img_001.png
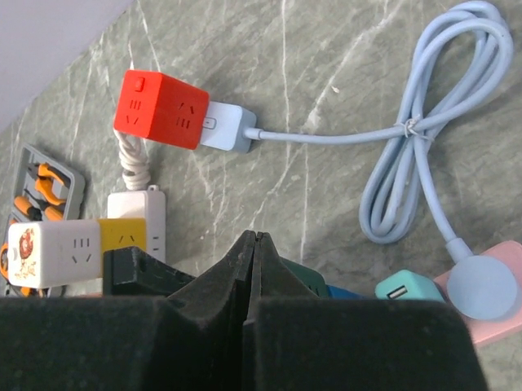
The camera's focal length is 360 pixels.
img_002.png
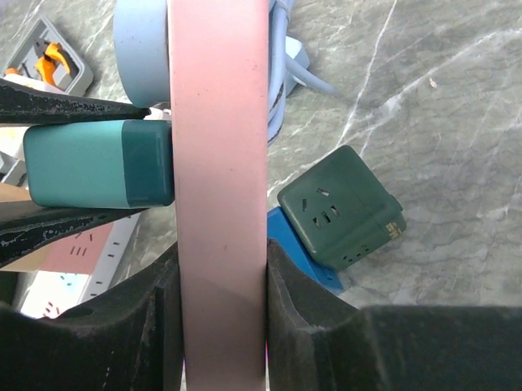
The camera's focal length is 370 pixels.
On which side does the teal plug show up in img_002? left
